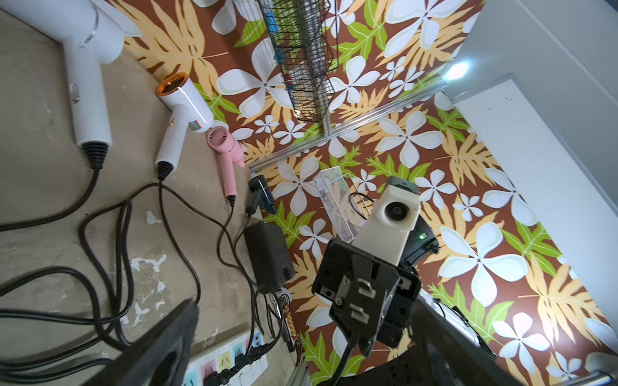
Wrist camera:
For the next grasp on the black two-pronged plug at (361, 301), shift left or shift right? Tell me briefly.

That's right.

